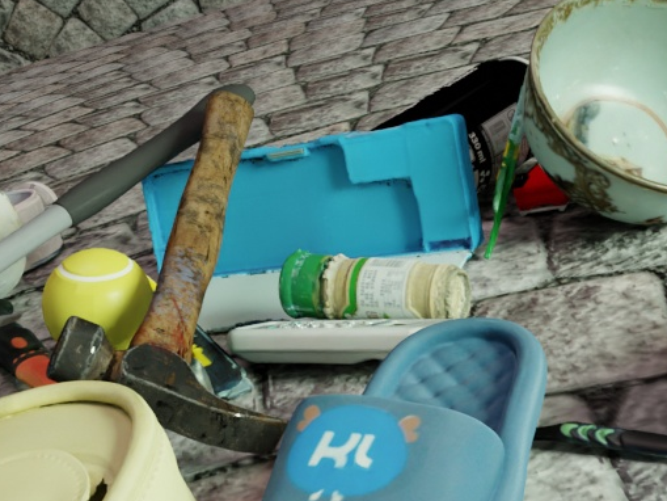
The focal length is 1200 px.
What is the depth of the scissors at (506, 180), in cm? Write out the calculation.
Edges: (526, 88), (483, 258)
Actual size across the view ≈ 11.4 cm
Size in pixels = √((526 - 483)² + (258 - 88)²) = 175 px
Distance = focal length × actual size / size in pixels = 1200 × 11.4 / 175 = 78.2 cm
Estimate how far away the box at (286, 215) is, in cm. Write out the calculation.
Edges: (152, 250), (476, 191)
Actual size across the view ≈ 22.0 cm
Size in pixels = √((476 - 152)² + (250 - 191)²) = 329 px
Distance = focal length × actual size / size in pixels = 1200 × 22.0 / 329 = 80.2 cm
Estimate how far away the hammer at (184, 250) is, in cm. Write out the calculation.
Edges: (232, 85), (232, 451)
Actual size across the view ≈ 21.7 cm
Size in pixels = 451 - 85 = 366 px
Distance = focal length × actual size / size in pixels = 1200 × 21.7 / 366 = 71.1 cm
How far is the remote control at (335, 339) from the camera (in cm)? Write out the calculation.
Edges: (227, 332), (416, 332)
Actual size across the view ≈ 10.5 cm
Size in pixels = 416 - 227 = 189 px
Distance = focal length × actual size / size in pixels = 1200 × 10.5 / 189 = 66.7 cm
